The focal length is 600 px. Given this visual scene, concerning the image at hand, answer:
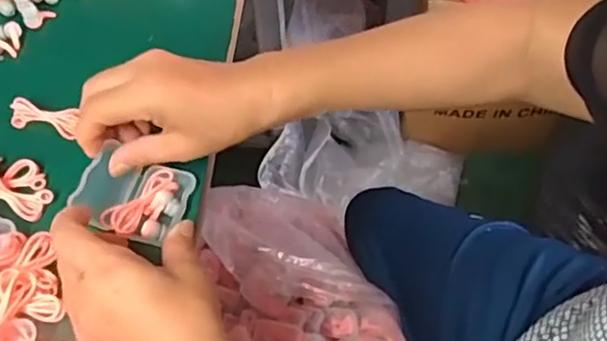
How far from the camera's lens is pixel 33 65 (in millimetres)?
496

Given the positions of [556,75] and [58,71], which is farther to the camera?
[58,71]

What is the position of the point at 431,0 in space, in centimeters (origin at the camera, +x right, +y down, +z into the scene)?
(19.0, -25.3, 90.0)

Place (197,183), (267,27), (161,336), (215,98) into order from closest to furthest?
(161,336) < (215,98) < (197,183) < (267,27)

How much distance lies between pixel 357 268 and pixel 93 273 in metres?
0.40

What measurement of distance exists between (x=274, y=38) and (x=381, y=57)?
0.52 meters

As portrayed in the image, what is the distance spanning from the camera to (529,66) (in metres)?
0.39

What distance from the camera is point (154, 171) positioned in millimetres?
418

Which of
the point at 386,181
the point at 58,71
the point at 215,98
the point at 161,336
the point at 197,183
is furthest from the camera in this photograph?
the point at 386,181

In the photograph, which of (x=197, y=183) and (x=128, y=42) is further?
(x=128, y=42)

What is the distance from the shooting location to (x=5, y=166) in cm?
43.8

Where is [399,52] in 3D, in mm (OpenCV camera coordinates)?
(63, -77, 396)

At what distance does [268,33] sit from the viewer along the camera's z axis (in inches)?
34.80

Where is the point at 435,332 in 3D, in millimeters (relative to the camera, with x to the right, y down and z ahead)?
(130, 159, 595)

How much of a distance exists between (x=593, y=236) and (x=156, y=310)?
2.986ft

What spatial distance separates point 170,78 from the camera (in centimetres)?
36.4

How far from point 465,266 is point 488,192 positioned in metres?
0.67

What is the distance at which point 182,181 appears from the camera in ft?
1.38

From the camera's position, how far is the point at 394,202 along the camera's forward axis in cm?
73.1

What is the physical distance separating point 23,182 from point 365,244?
393mm

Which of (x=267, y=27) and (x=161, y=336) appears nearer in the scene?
(x=161, y=336)

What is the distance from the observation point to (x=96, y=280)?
0.32 meters
